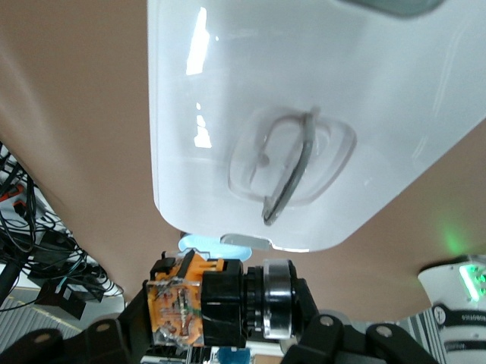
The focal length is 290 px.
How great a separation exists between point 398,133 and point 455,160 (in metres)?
0.317

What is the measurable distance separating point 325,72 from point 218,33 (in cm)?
6.9

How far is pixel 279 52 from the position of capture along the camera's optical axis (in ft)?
0.573

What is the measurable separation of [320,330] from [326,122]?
0.499ft

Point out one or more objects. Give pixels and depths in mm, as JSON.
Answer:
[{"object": "orange switch", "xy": [177, 306], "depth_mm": 128}, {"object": "box", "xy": [250, 75], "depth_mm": 189}]

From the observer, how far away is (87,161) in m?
0.512

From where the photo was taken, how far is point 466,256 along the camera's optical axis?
707 millimetres

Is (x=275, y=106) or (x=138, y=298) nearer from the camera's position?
(x=138, y=298)

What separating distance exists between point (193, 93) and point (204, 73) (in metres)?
0.018

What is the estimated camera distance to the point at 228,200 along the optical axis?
0.307 m

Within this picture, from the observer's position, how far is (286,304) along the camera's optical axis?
0.126 meters

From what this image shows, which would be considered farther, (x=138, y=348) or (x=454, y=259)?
(x=454, y=259)

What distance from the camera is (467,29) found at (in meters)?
0.156

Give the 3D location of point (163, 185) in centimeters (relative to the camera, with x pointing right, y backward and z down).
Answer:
(-8.1, -29.2, 0.2)

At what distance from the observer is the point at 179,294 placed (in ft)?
0.416

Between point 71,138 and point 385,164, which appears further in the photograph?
point 71,138

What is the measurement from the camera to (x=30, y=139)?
474mm

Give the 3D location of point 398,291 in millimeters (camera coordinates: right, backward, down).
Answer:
(497, -942, 351)
